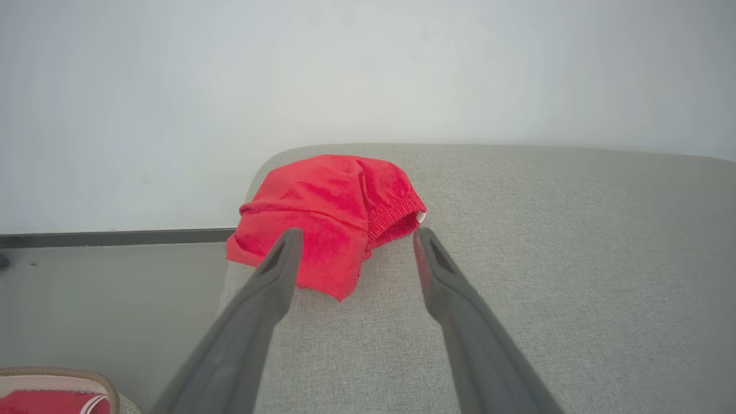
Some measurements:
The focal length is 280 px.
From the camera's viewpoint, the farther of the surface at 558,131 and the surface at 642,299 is the surface at 558,131.
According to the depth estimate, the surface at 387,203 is 9in from the camera.
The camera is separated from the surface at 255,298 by 3in.
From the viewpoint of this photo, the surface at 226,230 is 27in away.
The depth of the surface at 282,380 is 8in.
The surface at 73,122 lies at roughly 18in from the camera.
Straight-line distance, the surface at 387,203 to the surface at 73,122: 23in.
